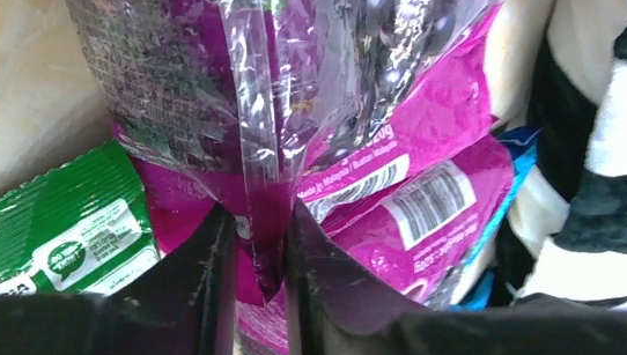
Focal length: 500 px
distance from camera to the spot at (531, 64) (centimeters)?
43.6 cm
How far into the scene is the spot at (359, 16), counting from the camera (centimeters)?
11.7 cm
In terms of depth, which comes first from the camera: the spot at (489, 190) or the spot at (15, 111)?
the spot at (15, 111)
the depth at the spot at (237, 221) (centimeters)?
12.4 cm
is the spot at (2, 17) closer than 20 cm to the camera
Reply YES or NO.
YES
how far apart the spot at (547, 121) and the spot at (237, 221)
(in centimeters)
40.1 cm
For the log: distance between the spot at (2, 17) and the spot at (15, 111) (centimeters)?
2.5 cm
